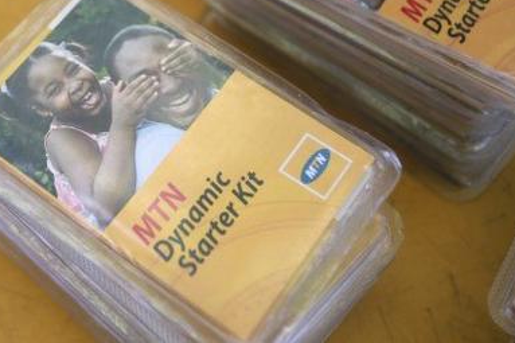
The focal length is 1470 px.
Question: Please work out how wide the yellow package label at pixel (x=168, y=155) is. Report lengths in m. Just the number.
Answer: 0.053

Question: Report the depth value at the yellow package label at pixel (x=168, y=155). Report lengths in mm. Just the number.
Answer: 355

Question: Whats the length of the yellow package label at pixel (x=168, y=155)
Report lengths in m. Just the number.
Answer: 0.086

